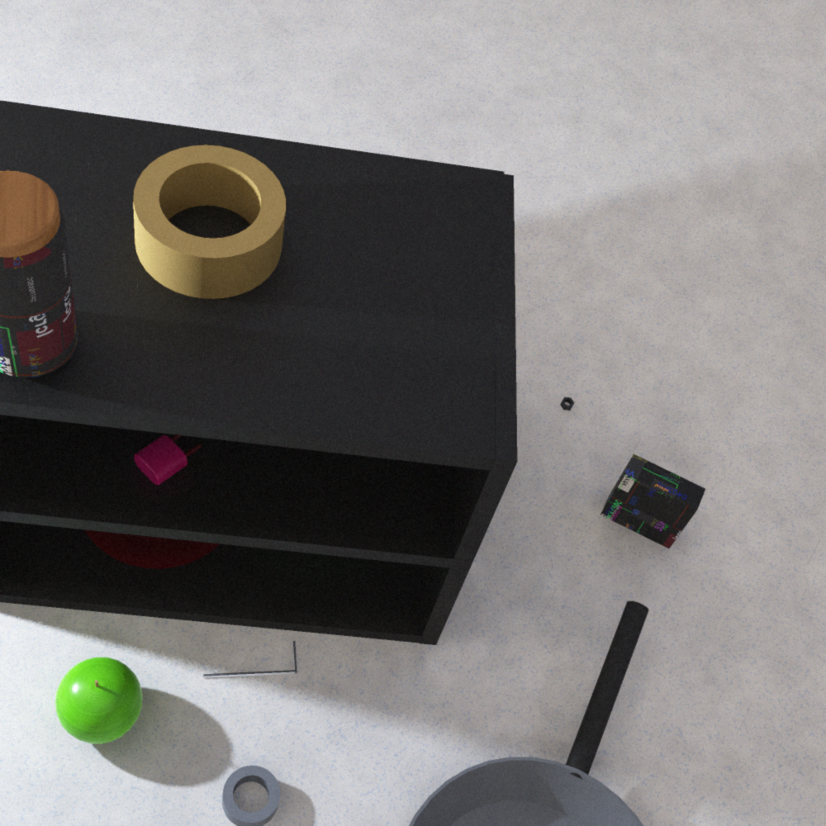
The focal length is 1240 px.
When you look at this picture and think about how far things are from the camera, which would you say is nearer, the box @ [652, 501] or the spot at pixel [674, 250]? Pretty sure it's the box @ [652, 501].
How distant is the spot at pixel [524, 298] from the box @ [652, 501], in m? Close to 0.32 meters.
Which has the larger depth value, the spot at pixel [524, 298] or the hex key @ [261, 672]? I'd go with the spot at pixel [524, 298].
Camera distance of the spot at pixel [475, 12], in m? About 1.71 meters from the camera.
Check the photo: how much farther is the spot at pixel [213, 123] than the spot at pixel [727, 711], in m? 0.32 meters more distance.
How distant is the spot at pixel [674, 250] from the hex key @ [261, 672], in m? Roughly 0.74 meters.
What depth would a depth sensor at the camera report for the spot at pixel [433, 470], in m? The spot at pixel [433, 470] sits about 1.08 meters away.
